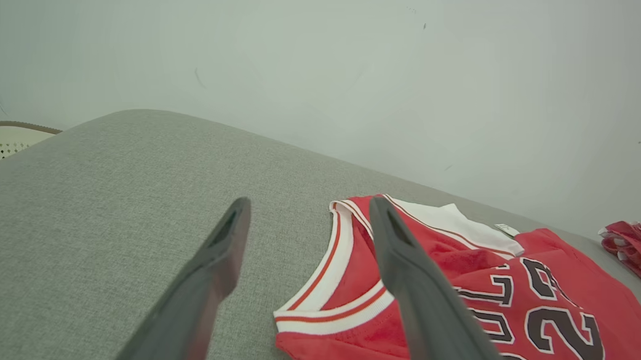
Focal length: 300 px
How far away from the viewer does the spot at pixel (475, 229) sit?
Answer: 34 centimeters
How far away from the viewer does the spot at pixel (204, 145) sit?
Answer: 36 centimeters
How far away from the viewer does the spot at pixel (357, 134) sit?
Answer: 62 centimeters
How far away from the viewer does the spot at pixel (503, 46) sit?
Answer: 55 centimeters
How far away from the viewer does the spot at pixel (553, 284) sit?
Answer: 27 centimeters
How far away from the viewer does the spot at pixel (418, 144) sit?
Answer: 63 centimeters
From this vantage point, how far off is the spot at pixel (80, 111)?
Answer: 59 centimeters
